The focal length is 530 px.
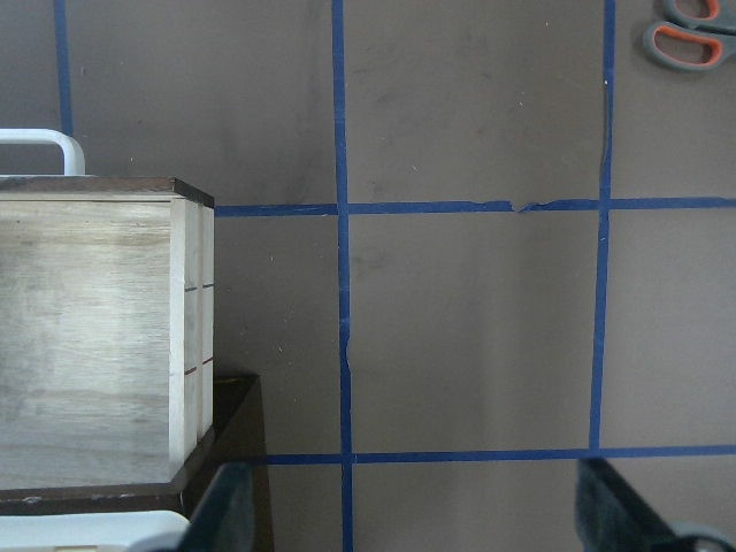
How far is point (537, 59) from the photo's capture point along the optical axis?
1.534ft

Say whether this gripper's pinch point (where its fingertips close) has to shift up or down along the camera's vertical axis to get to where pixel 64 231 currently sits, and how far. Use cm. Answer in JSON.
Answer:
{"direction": "up", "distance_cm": 9.0}

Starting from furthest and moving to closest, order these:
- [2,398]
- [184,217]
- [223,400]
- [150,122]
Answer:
[150,122] → [223,400] → [2,398] → [184,217]

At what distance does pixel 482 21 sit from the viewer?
1.519ft

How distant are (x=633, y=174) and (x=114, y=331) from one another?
1.476 ft

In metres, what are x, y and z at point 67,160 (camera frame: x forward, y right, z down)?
(0.338, -0.192, -0.075)

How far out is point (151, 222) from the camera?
36.3cm

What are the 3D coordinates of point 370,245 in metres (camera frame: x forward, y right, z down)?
(0.488, 0.001, -0.030)

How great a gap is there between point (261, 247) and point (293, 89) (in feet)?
0.471

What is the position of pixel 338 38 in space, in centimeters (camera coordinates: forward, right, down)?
(46.5, -2.7, -20.9)

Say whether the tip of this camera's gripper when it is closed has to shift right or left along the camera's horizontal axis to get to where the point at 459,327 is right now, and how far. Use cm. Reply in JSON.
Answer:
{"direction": "right", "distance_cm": 7.2}

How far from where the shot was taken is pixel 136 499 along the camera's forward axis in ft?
0.971

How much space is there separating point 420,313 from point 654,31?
12.47 inches

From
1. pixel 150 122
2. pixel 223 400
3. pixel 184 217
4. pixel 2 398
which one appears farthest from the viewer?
pixel 150 122

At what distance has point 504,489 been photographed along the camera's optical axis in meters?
0.519

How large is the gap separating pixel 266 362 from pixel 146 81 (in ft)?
0.899

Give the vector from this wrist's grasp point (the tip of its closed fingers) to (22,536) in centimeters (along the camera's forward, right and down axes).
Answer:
(13.5, -20.5, 8.6)

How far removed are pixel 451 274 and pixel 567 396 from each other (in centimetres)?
16.2

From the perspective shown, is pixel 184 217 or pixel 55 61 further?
pixel 55 61

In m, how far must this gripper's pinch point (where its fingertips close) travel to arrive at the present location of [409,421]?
0.359

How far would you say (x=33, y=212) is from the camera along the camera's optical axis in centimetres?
34.7

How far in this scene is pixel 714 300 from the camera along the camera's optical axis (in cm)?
49.6

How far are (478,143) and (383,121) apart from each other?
0.087 metres

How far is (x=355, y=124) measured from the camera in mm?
475

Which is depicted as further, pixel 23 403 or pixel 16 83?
pixel 16 83

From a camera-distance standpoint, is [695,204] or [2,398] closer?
[2,398]

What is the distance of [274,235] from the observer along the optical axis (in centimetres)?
48.7
